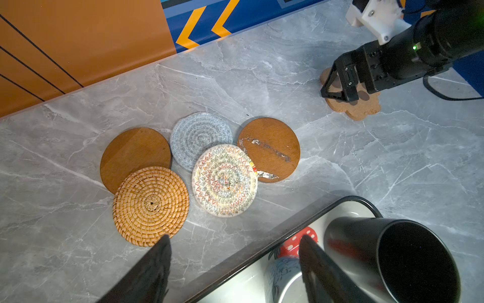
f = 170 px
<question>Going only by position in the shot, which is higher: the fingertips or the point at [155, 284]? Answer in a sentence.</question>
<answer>In the shot, the fingertips appear higher than the point at [155, 284].</answer>
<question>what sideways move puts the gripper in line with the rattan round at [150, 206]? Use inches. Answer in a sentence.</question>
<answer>I need to move sideways to line up with the rattan round at [150, 206], and the move is 4.9 in to the left.</answer>
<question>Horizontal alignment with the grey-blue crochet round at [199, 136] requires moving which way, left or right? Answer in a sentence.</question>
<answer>To bring the tool in line with the grey-blue crochet round at [199, 136], nudge it left.</answer>
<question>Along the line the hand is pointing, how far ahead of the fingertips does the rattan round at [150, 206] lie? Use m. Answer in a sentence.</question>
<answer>For the fingertips to be even with the rattan round at [150, 206], the arm must advance 0.132 m.</answer>
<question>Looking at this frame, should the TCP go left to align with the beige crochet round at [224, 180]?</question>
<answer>yes</answer>
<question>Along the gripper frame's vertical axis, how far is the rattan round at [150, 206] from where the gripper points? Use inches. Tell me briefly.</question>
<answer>Move the gripper 3.9 in down.</answer>
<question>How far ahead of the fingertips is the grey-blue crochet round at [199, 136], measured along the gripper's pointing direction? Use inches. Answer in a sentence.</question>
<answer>To be level with the grey-blue crochet round at [199, 136], the gripper must still advance 8.5 in.</answer>
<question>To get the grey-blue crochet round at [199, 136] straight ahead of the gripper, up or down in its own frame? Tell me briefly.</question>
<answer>Move down.</answer>
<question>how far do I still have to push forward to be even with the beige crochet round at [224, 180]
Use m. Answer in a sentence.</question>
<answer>Along where the gripper points, the separation between its tips and the beige crochet round at [224, 180] is 0.165 m.</answer>
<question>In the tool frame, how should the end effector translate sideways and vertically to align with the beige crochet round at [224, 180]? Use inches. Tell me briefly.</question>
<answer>Move 0.6 in to the left and 3.2 in down.</answer>
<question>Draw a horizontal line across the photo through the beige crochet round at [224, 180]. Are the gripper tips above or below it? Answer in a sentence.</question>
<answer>In the photo, the gripper tips are below the beige crochet round at [224, 180].</answer>
